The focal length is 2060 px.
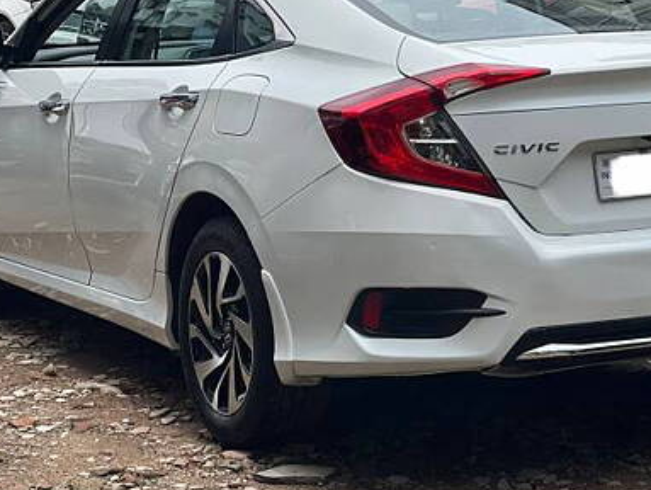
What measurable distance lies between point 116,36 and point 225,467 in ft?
5.44

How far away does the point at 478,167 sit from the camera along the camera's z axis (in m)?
5.21

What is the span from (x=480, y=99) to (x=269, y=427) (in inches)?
46.7

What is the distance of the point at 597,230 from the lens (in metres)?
5.29

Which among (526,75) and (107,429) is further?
(107,429)

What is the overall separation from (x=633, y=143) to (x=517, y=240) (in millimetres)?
427

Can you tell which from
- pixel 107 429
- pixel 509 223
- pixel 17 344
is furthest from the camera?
pixel 17 344

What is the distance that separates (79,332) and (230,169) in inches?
86.0

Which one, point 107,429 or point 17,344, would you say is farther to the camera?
point 17,344

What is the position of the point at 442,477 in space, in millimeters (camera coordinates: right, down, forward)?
(324, 640, 5705)

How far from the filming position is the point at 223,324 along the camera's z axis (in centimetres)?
594

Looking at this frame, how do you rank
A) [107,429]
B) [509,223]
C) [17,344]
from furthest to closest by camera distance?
[17,344]
[107,429]
[509,223]

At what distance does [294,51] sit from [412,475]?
1.22m

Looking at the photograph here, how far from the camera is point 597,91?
17.4ft

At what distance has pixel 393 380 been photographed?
6.77 meters

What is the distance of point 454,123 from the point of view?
5216 millimetres

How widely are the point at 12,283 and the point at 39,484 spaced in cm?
176

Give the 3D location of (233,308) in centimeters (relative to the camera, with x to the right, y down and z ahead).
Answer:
(-26, 18, 586)

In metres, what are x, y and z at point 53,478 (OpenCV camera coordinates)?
(-0.76, 0.65, 5.80)

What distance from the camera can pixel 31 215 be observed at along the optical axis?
7.12m

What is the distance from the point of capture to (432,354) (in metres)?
5.25

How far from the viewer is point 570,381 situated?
265 inches
